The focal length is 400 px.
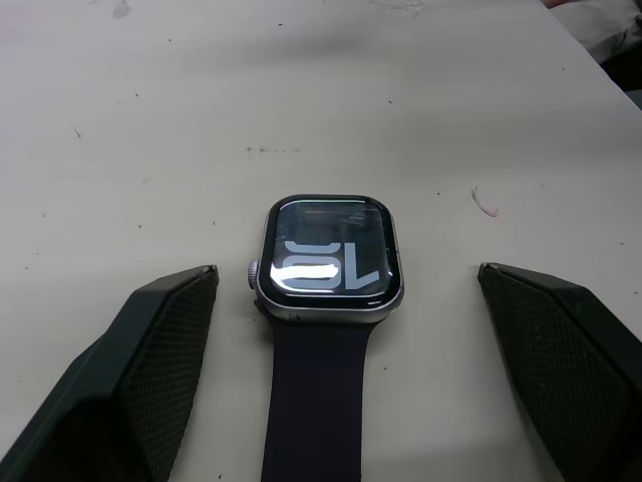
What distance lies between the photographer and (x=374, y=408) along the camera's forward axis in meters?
0.085

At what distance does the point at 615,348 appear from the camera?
0.060 metres

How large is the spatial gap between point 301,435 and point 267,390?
13 millimetres

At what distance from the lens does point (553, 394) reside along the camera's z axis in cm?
7.2

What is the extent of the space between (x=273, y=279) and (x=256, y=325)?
0.014 m

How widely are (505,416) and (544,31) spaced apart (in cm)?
17.2

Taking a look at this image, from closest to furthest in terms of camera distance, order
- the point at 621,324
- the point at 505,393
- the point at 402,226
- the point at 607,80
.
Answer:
1. the point at 621,324
2. the point at 505,393
3. the point at 402,226
4. the point at 607,80

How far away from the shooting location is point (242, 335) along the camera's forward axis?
9.5 centimetres

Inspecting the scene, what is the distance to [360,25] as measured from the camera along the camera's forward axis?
178 mm

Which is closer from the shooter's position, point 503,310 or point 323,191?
point 503,310

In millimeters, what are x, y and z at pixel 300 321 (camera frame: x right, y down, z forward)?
(-5, 19, 91)

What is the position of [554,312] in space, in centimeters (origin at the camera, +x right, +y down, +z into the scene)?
(4.2, 1.3, 7.1)

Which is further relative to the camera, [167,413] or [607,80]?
[607,80]

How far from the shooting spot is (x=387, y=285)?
3.54 inches

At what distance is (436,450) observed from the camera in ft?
0.265

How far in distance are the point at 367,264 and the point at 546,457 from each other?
0.177 feet

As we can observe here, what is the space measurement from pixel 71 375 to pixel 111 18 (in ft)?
0.622

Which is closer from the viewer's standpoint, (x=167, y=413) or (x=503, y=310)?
(x=167, y=413)

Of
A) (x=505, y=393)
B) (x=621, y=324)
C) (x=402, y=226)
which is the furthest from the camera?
(x=402, y=226)

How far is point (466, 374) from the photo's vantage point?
0.090 metres

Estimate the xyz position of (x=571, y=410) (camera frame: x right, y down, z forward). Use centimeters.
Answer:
(4.3, 2.9, 6.7)

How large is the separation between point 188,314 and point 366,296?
0.038 meters

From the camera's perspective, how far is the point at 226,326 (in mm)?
97
